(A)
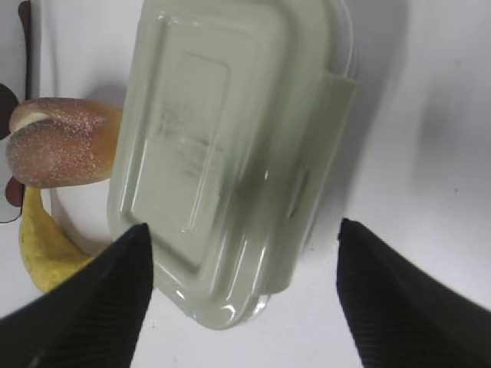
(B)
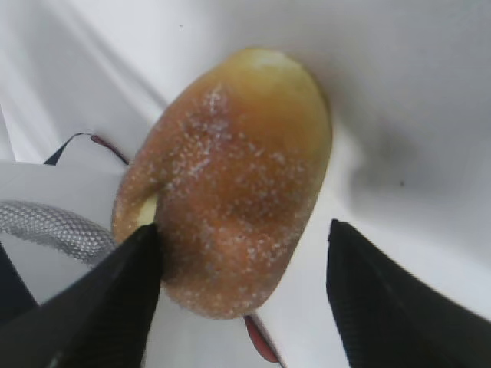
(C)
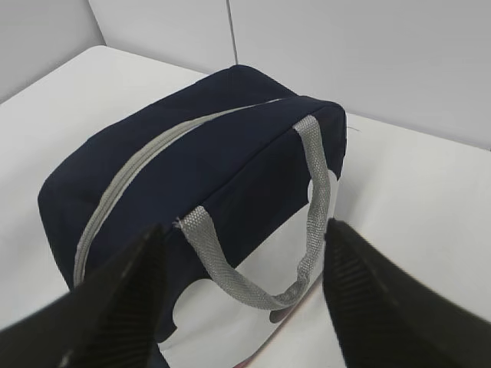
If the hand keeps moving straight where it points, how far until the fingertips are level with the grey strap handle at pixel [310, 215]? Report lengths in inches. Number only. 6.9
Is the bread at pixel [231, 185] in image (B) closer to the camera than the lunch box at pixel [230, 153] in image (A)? yes
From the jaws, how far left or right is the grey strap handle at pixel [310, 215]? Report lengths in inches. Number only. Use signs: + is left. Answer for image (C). -2.4
